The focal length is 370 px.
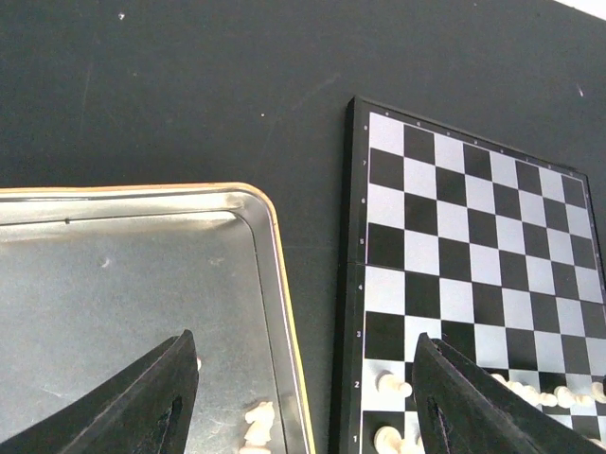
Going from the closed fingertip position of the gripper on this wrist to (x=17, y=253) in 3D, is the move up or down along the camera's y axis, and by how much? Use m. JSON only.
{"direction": "up", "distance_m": 0.020}

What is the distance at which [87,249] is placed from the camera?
21.4 centimetres

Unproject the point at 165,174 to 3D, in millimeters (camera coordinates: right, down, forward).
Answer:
(-92, -37, 244)

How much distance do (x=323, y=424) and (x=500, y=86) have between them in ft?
1.250

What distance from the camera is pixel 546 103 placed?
16.62 inches

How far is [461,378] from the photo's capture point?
68 millimetres

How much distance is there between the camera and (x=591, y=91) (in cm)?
46.6

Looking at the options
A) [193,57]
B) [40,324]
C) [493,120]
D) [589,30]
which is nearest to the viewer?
[40,324]

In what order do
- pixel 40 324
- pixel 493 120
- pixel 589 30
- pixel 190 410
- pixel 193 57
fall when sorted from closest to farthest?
pixel 190 410
pixel 40 324
pixel 193 57
pixel 493 120
pixel 589 30

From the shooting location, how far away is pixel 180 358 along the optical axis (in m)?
0.084

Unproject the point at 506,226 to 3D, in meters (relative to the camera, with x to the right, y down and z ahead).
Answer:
(0.176, -0.003, 0.323)

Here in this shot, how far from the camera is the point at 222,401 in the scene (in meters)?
0.218

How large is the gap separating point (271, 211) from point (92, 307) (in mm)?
115

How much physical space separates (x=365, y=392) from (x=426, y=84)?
285 millimetres

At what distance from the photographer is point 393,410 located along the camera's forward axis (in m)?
0.240

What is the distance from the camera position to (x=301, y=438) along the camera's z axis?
7.69 inches

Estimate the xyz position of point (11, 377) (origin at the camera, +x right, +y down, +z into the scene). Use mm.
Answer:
(-149, 75, 187)

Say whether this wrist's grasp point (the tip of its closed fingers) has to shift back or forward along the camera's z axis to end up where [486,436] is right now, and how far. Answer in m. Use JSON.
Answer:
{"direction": "back", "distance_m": 0.037}

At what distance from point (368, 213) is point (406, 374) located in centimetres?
11.5

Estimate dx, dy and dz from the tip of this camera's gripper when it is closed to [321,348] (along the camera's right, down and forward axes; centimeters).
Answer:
(1.1, 4.7, 15.5)

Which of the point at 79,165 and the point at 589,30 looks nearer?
the point at 79,165

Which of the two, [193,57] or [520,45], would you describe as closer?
[193,57]

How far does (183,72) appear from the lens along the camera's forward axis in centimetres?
26.9

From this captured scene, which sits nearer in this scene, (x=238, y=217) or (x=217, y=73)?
(x=238, y=217)

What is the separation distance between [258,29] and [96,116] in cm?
14.9

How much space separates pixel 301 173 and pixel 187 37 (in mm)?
134

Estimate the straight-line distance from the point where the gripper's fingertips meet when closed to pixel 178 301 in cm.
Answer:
15.0
